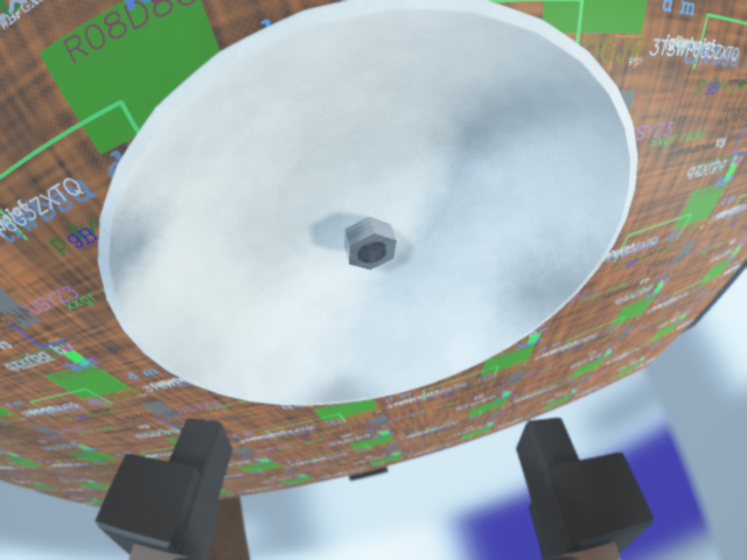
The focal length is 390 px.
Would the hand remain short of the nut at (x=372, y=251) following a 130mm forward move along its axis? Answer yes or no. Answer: No
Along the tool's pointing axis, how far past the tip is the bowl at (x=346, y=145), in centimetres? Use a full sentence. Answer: The approach-axis offset between the TCP and the bowl at (x=346, y=145) is 6.2cm.
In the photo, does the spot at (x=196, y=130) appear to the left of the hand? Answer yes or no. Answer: Yes
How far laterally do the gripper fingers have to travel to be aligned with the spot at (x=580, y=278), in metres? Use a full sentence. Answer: The off-center distance of the spot at (x=580, y=278) from the gripper centerline is 0.089m to the right.
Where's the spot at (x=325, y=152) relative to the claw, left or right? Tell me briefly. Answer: The spot at (x=325, y=152) lies to the gripper's left.
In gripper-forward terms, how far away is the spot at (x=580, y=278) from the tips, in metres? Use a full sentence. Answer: The axial distance from the jaws to the spot at (x=580, y=278) is 0.062m.
